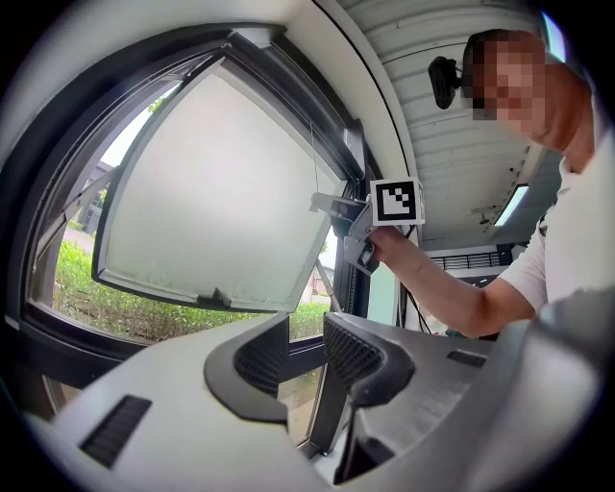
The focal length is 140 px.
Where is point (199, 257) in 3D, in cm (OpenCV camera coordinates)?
(-35.0, 4.2, 41.3)

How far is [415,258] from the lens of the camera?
198 millimetres

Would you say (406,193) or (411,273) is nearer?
(406,193)

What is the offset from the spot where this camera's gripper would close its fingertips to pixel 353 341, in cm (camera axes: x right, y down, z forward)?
(2.0, 0.6, -3.4)

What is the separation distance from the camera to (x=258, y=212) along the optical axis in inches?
20.68

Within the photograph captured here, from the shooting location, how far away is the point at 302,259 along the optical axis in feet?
2.394

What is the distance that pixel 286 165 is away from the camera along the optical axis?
551mm

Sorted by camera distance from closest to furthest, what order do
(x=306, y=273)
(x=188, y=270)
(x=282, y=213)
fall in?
(x=188, y=270) → (x=282, y=213) → (x=306, y=273)

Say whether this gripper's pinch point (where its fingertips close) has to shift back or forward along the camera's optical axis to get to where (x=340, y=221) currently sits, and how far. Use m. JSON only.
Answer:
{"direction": "forward", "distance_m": 0.144}

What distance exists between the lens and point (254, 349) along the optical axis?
0.068 m

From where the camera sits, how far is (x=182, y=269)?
14.94 inches

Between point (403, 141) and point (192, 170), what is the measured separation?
1.765m

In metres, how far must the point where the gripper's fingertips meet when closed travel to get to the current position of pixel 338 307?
0.532

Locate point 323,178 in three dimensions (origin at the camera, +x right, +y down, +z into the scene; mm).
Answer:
(89, -338, 699)

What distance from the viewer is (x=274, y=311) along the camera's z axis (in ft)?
2.017

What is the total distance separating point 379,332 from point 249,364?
75 mm

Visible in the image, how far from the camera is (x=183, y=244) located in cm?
37.2

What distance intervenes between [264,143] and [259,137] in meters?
0.028

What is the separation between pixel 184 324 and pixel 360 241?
1218mm

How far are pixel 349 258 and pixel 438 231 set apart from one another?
13.590 ft

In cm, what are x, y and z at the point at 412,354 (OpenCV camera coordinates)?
(4.8, 5.0, 4.7)

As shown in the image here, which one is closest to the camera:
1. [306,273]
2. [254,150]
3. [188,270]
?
[188,270]

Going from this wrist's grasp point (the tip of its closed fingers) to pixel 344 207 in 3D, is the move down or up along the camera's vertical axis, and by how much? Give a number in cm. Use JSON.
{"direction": "up", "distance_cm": 11.6}

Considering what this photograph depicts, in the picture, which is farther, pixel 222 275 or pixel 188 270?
pixel 222 275

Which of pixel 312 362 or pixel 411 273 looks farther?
pixel 312 362

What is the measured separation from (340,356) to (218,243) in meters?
0.492

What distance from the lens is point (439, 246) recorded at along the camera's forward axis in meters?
3.195
